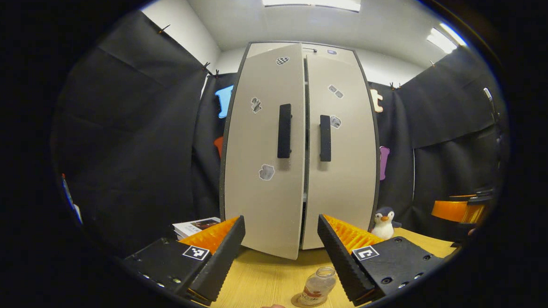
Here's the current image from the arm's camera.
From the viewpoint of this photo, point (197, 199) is seventy-one centimetres away.
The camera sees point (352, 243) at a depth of eight centimetres.
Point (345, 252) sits seven centimetres from the camera.
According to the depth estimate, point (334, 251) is eight centimetres from the camera.
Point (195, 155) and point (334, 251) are seventy-six centimetres apart.
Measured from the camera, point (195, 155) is seventy centimetres away.
